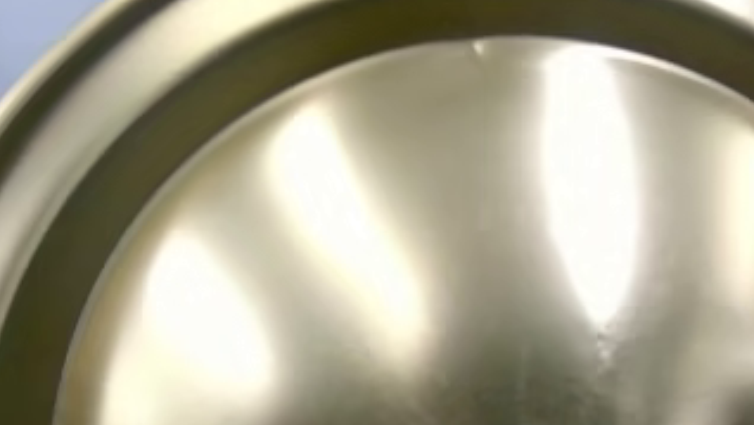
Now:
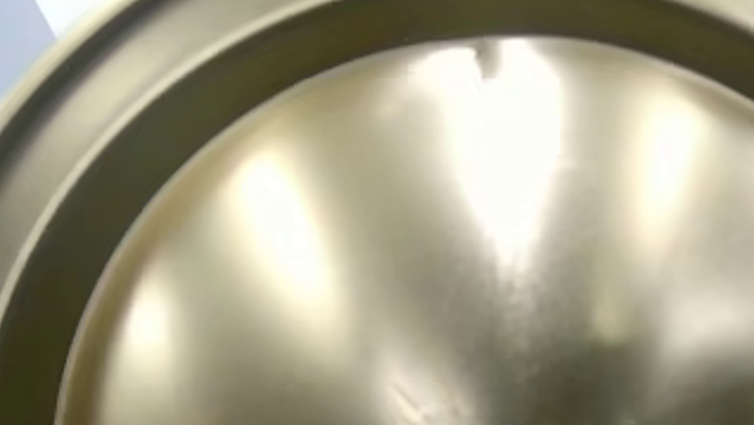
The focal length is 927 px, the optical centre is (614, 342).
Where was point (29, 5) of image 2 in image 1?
out of view
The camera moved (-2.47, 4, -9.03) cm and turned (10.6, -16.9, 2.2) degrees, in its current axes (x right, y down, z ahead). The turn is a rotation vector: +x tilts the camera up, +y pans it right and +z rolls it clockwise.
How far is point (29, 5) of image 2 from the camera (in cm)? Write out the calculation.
Same point in image 1: out of view, so can't triangulate
Depth ~ 325.9 cm
